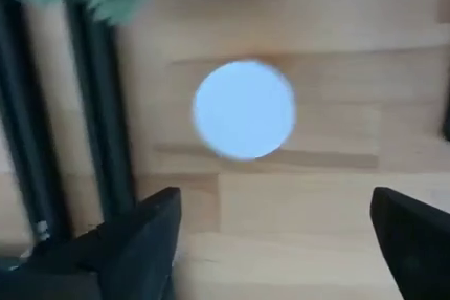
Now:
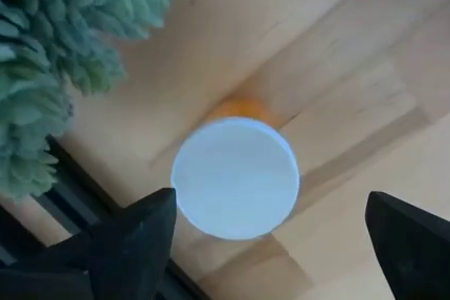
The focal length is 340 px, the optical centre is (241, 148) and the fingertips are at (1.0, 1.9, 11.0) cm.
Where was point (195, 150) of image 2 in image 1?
[231, 76]
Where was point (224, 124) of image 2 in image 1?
[264, 73]
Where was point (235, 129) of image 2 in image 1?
[268, 81]
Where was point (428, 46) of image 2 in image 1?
[407, 121]
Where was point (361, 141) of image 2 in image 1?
[327, 152]
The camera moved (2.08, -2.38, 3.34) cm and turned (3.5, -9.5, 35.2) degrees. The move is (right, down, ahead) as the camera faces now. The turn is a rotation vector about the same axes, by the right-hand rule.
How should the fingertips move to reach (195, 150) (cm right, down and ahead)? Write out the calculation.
Match in image 1: (231, 76)
Lens distortion: small
With the camera's turn undone = (231, 76) rotated by (-3.5, 9.5, -35.2) degrees = (251, 98)
Shift in x = 251 − 195 = 56 px
Pixels from centre = 251 − 241 = 10 px
Depth = (focal length × move right − pixels from centre × move ahead) / shift = (340 × 2.08 − 10 × 3.34) / 56 = (707.2 − 33.4) / 56 = 673.8 / 56 = 12.0 cm
Right of the camera = (x − centre x) × depth / focal length = (195 − 241) × 12.0 / 340 = -1.6 cm
Down from the camera = (y − centre y) × depth / focal length = (150 − 148) × 12.0 / 340 = 0.1 cm
From the fingertips = (right, down, depth) − fingertips = (-1.6, 0.1, 12.0) − (1.0, 1.9, 11.0) = (-2.6, -1.8, 1.0) cm
Between the fingers? no
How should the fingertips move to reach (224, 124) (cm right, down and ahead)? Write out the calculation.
Match in image 1: (264, 73)
Lens distortion: small
With the camera's turn undone = (264, 73) rotated by (-3.5, 9.5, -35.2) degrees = (276, 76)
Shift in x = 276 − 224 = 52 px
Pixels from centre = 276 − 241 = 35 px
Depth = (focal length × move right − pixels from centre × move ahead) / shift = (340 × 2.08 − 35 × 3.34) / 52 = (707.2 − 116.9) / 52 = 590.3 / 52 = 11.4 cm
Right of the camera = (x − centre x) × depth / focal length = (224 − 241) × 11.4 / 340 = -0.6 cm
Down from the camera = (y − centre y) × depth / focal length = (124 − 148) × 11.4 / 340 = -0.8 cm
From the fingertips = (right, down, depth) − fingertips = (-0.6, -0.8, 11.4) − (1.0, 1.9, 11.0) = (-1.6, -2.7, 0.4) cm
Between the fingers? no
